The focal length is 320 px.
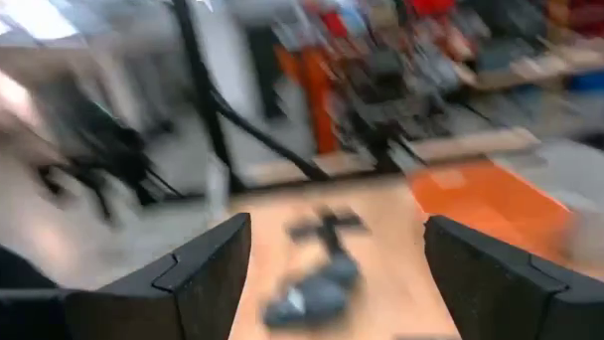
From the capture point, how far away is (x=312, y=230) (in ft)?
1.87

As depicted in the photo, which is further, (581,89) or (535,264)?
(581,89)

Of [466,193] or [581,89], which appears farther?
[581,89]

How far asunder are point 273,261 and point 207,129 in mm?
344

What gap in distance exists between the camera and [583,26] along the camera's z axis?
3.12 m

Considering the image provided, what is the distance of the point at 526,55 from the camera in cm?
214.7

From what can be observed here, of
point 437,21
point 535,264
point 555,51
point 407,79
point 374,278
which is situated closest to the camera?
point 535,264

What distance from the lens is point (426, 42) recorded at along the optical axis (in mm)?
2021

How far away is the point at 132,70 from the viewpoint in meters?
3.41

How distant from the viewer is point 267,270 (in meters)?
0.48

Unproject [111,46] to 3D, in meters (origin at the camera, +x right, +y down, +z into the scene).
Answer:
(-1.948, -1.267, 3.292)

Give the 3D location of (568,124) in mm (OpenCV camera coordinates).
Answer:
(2374, -403, 2826)

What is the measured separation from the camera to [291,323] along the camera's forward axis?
1.219ft

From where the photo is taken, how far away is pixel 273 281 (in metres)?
0.46

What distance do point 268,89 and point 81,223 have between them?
7.449ft

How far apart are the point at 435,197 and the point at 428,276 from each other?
16.7 cm

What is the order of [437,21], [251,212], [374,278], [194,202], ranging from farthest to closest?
[437,21] > [194,202] > [251,212] > [374,278]

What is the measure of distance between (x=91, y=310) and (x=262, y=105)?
3.90m

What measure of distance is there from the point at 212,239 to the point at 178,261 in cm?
1.4

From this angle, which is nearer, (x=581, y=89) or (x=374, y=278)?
(x=374, y=278)

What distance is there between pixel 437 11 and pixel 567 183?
1751 mm

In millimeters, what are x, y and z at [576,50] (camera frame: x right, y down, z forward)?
(1867, -814, 2161)

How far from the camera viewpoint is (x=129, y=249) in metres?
2.23
